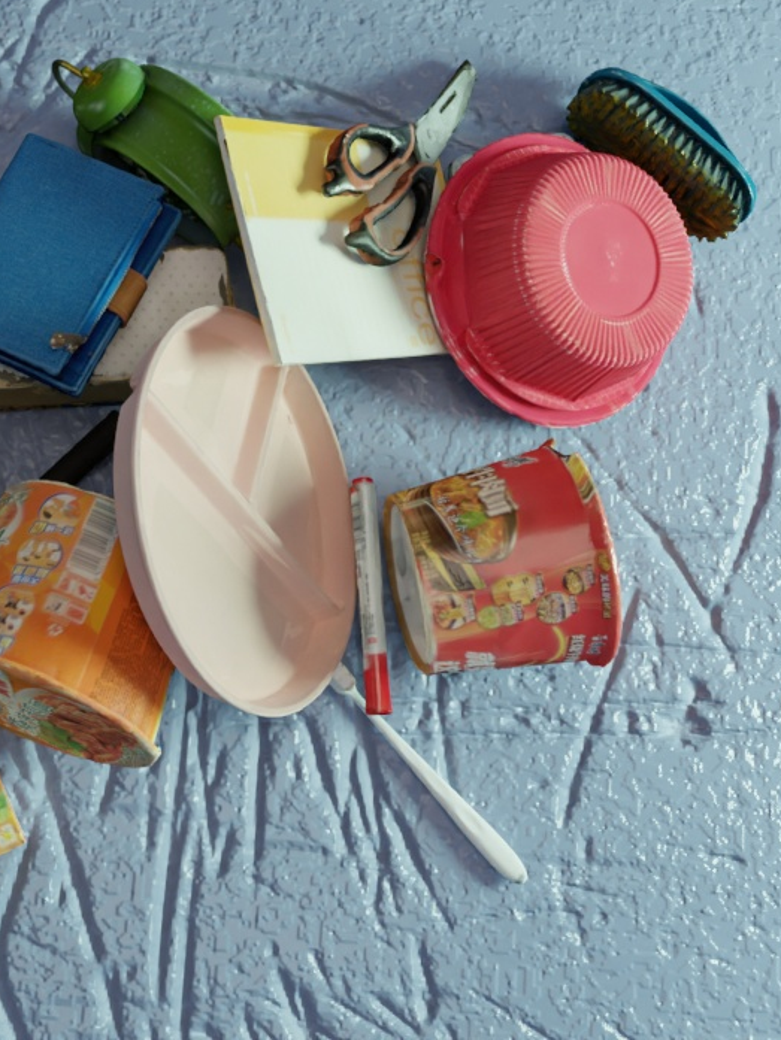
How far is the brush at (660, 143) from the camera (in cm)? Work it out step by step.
Opposite edges: (583, 81), (747, 217)
Actual span parallel to the image plane ≈ 14.4 cm
Span in pixels = √((747 - 583)² + (217 - 81)²) = 213 px
Focal length ≈ 1370 px
Distance = focal length × actual span / span in pixels = 1370 × 14.4 / 213 = 92.6 cm
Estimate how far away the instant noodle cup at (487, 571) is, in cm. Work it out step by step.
Opposite edges: (384, 560), (616, 560)
Actual span parallel to the image plane ≈ 13.6 cm
Span in pixels = 616 - 384 = 232 px
Distance = focal length × actual span / span in pixels = 1370 × 13.6 / 232 = 80.3 cm
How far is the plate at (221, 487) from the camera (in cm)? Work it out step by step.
Opposite edges: (215, 306), (254, 715)
Actual span parallel to the image plane ≈ 22.9 cm
Span in pixels = √((254 - 215)² + (715 - 306)²) = 411 px
Distance = focal length × actual span / span in pixels = 1370 × 22.9 / 411 = 76.3 cm
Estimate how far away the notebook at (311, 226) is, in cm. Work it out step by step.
Opposite edges: (306, 125), (360, 362)
Actual span parallel to the image plane ≈ 14.6 cm
Span in pixels = √((360 - 306)² + (362 - 125)²) = 243 px
Distance = focal length × actual span / span in pixels = 1370 × 14.6 / 243 = 82.3 cm
